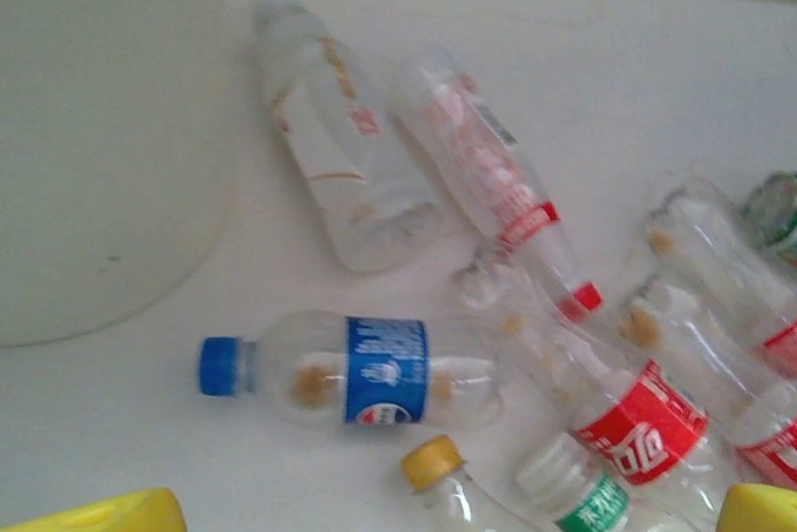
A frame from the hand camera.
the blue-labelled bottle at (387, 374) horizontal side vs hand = Left
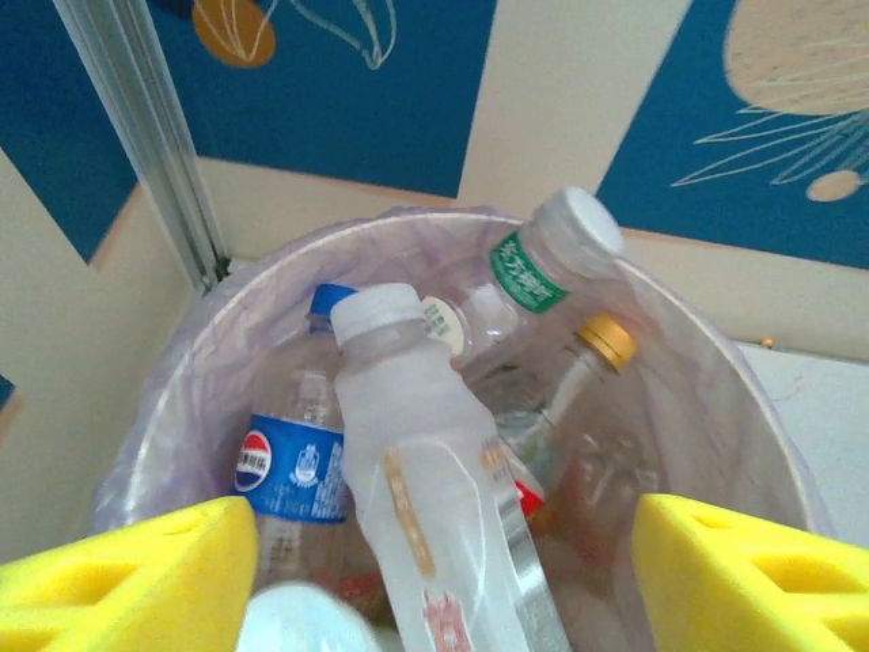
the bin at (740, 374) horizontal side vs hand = Right
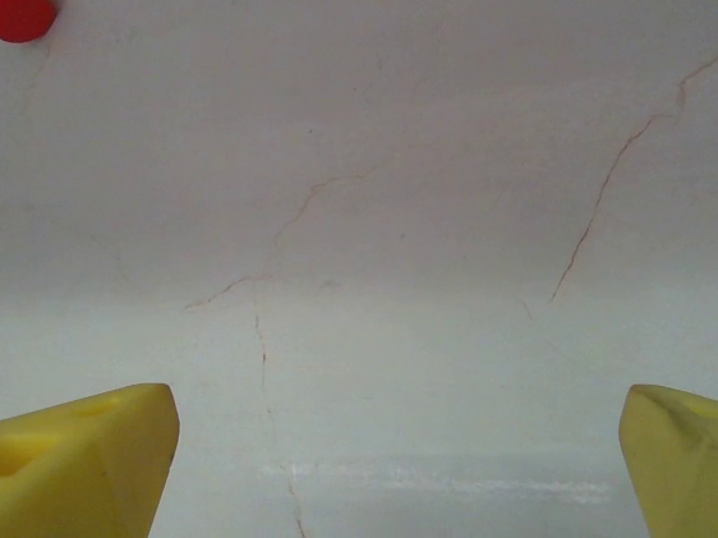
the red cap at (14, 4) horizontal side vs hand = Left
